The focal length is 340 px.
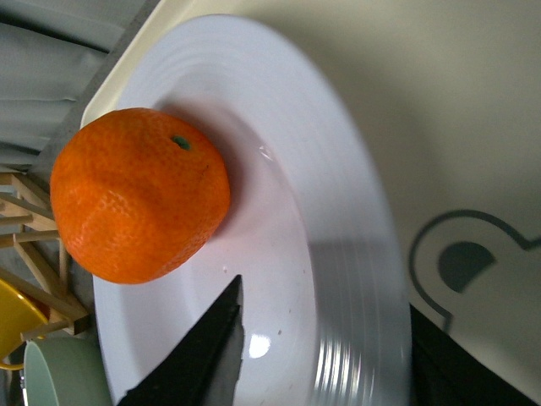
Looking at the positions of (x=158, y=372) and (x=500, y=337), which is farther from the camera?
(x=500, y=337)

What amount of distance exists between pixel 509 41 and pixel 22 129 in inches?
16.68

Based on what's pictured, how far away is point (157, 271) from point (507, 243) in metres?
0.125

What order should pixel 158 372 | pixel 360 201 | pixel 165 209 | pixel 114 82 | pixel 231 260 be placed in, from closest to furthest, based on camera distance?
pixel 158 372 → pixel 360 201 → pixel 165 209 → pixel 231 260 → pixel 114 82

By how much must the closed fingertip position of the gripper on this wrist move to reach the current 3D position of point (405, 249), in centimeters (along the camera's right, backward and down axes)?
(3.5, -0.7, -0.9)

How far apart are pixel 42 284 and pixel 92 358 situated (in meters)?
0.137

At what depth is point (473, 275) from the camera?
9.4 centimetres

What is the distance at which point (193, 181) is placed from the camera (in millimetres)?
139

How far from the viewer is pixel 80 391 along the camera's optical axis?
28.2cm

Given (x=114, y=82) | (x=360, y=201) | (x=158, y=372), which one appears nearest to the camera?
(x=158, y=372)

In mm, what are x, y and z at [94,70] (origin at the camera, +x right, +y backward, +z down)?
(-156, -294, -120)

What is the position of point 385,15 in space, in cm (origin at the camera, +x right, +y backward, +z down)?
(3.7, -10.9, -6.3)

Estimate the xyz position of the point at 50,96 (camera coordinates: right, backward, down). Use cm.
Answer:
(-20.6, -31.2, -10.4)

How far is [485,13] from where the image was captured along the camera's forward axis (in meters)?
0.086

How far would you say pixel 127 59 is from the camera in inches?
9.19

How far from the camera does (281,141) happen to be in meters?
0.106

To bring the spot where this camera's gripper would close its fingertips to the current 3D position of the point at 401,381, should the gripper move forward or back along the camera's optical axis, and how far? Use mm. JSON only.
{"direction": "back", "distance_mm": 23}

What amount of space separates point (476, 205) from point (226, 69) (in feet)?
0.313

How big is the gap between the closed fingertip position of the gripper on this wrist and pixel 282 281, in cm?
4.9

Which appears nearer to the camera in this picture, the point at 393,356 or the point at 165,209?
the point at 393,356

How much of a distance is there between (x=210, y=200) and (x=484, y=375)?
112 mm

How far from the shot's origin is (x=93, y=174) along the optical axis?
0.412 ft

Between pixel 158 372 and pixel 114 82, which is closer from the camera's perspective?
pixel 158 372

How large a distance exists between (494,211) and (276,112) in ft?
0.224

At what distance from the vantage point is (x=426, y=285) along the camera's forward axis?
0.103 meters

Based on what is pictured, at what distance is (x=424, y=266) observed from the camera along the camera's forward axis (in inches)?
4.07

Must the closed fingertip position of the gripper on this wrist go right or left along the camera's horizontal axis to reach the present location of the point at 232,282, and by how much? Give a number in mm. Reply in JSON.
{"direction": "left", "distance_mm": 19}
